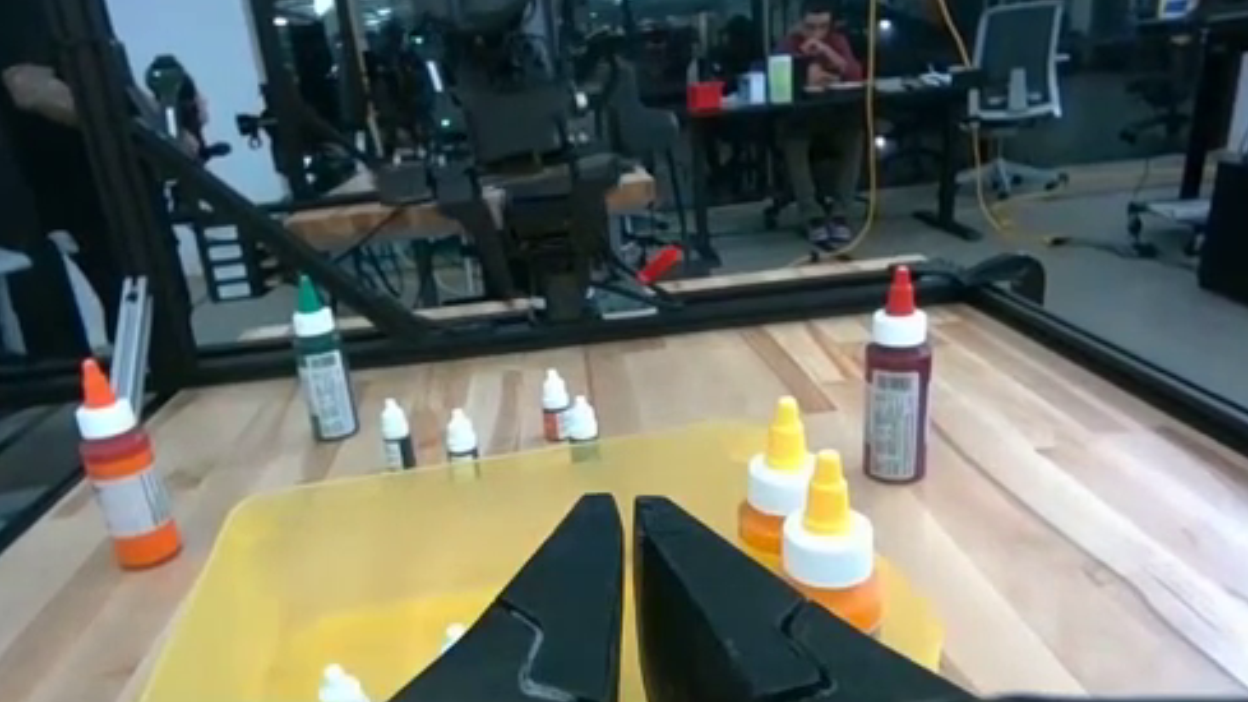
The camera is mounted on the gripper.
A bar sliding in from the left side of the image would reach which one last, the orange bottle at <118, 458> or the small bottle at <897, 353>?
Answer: the small bottle
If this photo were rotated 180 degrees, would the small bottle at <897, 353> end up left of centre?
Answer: yes
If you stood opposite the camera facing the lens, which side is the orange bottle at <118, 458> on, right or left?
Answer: right
